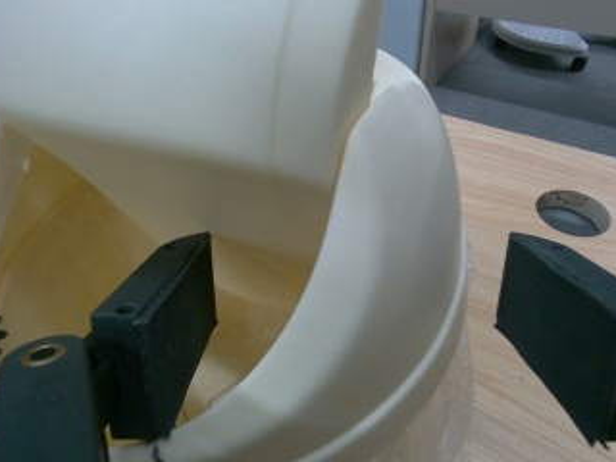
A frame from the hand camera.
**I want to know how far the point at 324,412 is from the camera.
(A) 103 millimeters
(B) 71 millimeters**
(B) 71 millimeters

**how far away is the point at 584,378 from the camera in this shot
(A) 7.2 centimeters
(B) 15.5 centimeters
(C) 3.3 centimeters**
(A) 7.2 centimeters

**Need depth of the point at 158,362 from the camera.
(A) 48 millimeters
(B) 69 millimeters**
(B) 69 millimeters

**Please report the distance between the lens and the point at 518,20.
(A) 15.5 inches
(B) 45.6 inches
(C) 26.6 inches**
(B) 45.6 inches

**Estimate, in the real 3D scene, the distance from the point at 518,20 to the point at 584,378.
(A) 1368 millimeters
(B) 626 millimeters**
(A) 1368 millimeters

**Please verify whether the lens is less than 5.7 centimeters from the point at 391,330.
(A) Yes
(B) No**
(B) No

